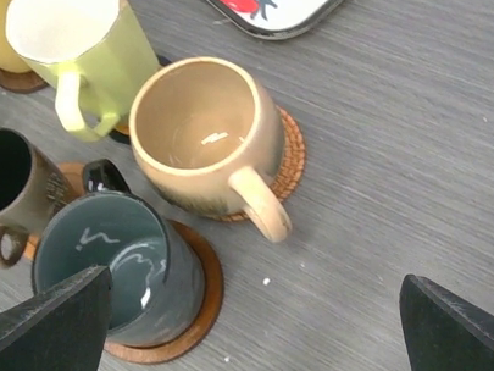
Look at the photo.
Could you tell me how far apart the wicker coaster at pixel (156, 354) and the tan mug at pixel (206, 128) really are (mm)? 172
How wide must the gripper open to fit around the tan mug at pixel (206, 128) (mm)? 94
Give me the range from the camera to the teal cup at pixel (109, 232). Give it in mm. 343
What's the depth of the tan mug at pixel (206, 128) in this frame (mm)? 405
